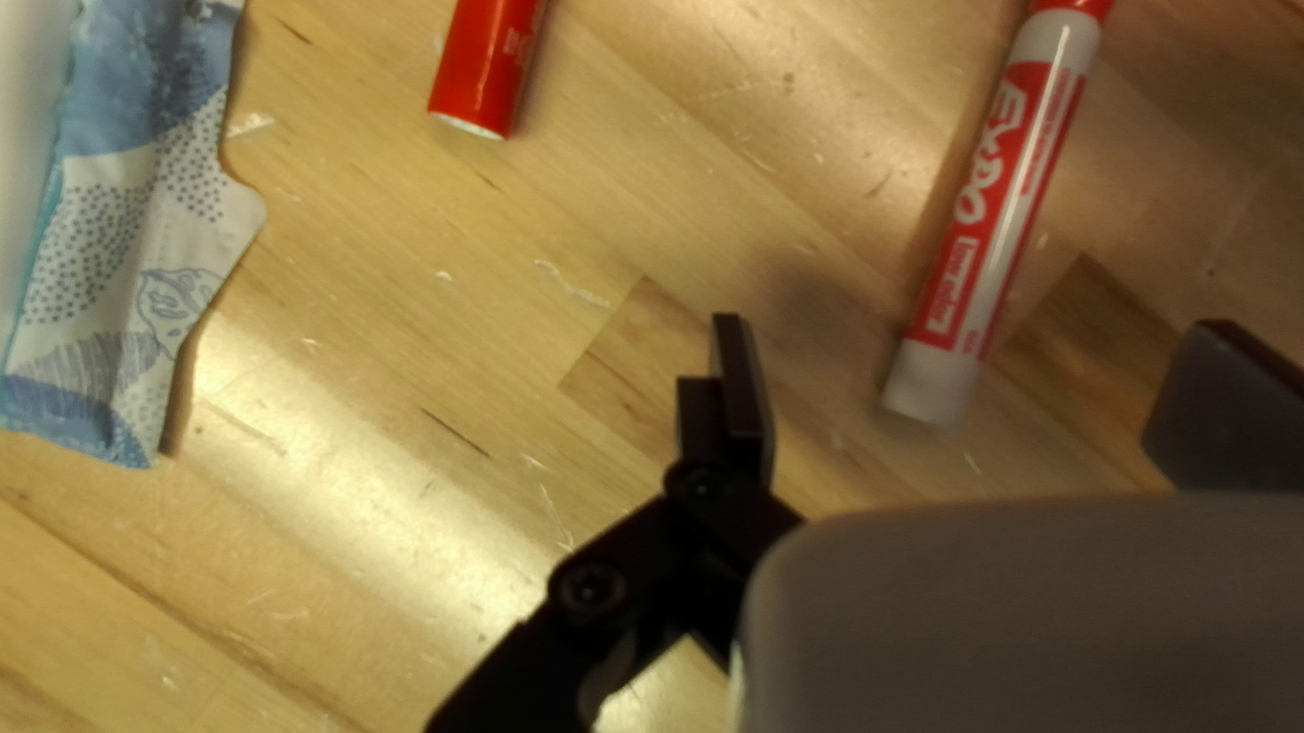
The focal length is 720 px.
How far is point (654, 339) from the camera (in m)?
0.174
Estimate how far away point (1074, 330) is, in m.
0.176
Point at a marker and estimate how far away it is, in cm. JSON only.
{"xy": [998, 205], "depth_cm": 15.7}
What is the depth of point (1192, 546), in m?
0.073
